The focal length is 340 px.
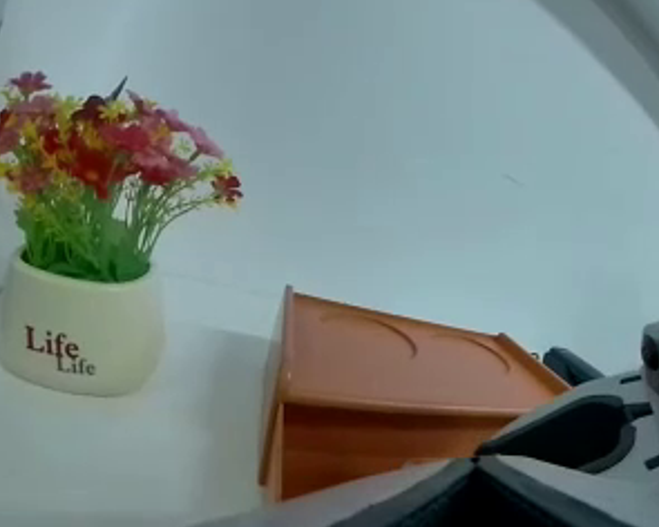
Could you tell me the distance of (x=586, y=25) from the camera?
0.42 m

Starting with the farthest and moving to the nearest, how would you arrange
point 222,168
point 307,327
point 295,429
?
point 307,327 > point 222,168 > point 295,429

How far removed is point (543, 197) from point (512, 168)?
89 millimetres

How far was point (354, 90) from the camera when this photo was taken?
0.43 meters

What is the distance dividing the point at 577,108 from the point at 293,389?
2.061 ft

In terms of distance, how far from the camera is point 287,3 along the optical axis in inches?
15.38

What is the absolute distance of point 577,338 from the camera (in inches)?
23.76

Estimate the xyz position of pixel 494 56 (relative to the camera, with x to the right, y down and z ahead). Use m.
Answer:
(0.221, -0.322, 0.429)

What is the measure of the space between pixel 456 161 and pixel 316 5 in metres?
0.28

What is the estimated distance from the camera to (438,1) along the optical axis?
1.318 ft

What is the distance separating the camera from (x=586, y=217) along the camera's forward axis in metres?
0.52

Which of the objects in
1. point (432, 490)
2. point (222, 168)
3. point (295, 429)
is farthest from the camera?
point (222, 168)

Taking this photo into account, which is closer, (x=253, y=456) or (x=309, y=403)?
(x=309, y=403)

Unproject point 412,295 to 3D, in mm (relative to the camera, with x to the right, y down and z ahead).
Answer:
(125, 50, 515)

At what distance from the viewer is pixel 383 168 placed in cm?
46.1

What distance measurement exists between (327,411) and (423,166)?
1.235ft

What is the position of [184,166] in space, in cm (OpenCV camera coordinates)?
(-9.8, -6.4, 23.5)

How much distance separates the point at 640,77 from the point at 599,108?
0.16m

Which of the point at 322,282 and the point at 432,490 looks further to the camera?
the point at 322,282

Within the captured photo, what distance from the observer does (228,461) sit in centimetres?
22.6

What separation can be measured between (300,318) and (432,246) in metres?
0.30

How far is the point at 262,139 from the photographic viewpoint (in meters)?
0.43
